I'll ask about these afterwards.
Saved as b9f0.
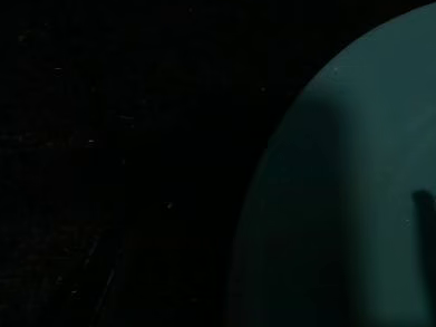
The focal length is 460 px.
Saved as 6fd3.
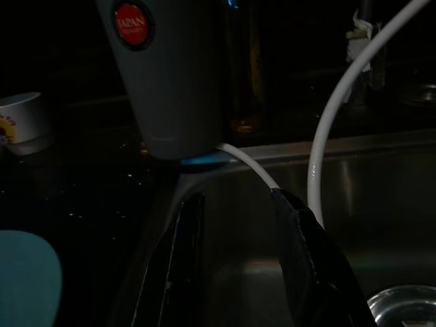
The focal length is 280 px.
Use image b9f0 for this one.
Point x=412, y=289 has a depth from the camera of 108 mm.
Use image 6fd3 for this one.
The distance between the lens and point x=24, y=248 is 212 mm.
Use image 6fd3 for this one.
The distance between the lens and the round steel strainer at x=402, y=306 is 332 mm.
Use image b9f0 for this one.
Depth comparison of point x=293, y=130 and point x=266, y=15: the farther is point x=266, y=15.
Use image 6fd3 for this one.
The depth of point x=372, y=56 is 241 mm.
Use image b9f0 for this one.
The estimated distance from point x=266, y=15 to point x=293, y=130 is 68 mm.
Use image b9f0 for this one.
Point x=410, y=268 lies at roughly 110 mm from the camera.
